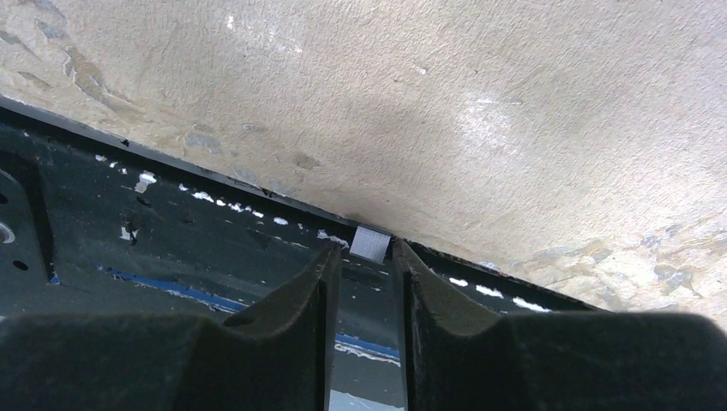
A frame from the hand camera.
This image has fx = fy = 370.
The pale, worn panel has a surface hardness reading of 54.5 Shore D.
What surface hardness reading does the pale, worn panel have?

The pale, worn panel has a surface hardness reading of 54.5 Shore D.

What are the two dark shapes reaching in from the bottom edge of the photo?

They are the fingers of the gripper.

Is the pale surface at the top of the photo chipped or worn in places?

Yes, the pale surface has chipped and worn patches.

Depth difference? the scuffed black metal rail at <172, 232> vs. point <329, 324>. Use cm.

4.5

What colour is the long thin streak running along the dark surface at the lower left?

Blue, with some white

